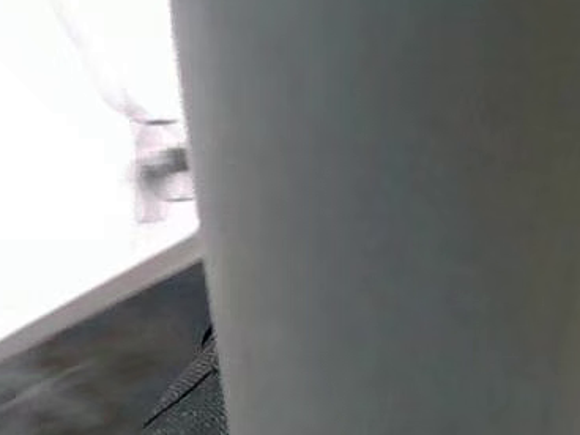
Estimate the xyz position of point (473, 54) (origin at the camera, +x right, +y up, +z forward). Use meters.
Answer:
(0.011, 0.010, 0.036)

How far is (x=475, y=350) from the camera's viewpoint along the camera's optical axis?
4.4 cm

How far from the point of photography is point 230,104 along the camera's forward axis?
0.149ft

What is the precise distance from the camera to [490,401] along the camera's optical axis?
46 mm

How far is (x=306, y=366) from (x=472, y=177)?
0.021m

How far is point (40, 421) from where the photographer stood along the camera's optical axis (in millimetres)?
312

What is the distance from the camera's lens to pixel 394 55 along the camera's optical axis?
0.124 ft

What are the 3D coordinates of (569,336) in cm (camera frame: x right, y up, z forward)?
(1.9, -0.8, 4.3)

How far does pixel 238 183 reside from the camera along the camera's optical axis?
48 mm

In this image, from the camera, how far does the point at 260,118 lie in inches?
1.74

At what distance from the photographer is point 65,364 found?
0.345m

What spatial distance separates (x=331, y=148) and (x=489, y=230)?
0.038 feet

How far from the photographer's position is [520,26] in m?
0.035

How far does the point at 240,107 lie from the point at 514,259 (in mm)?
21

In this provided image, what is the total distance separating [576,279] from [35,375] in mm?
344

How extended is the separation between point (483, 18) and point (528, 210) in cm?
1.2

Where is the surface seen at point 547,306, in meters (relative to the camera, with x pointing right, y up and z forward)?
(0.017, -0.006, 0.042)
